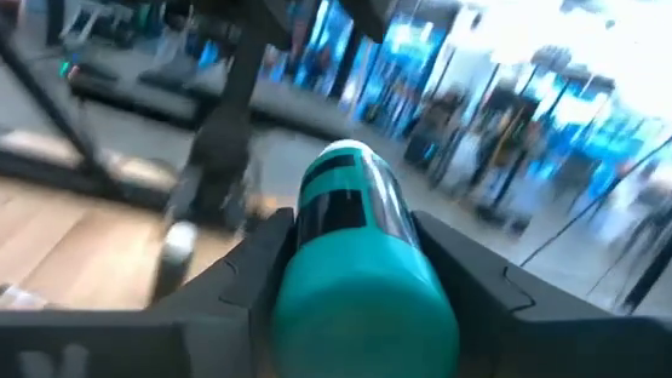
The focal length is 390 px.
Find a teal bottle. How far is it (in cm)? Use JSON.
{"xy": [366, 328], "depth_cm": 6.6}
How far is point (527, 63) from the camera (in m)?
4.227
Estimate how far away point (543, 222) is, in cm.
443.0
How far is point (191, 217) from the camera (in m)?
0.601
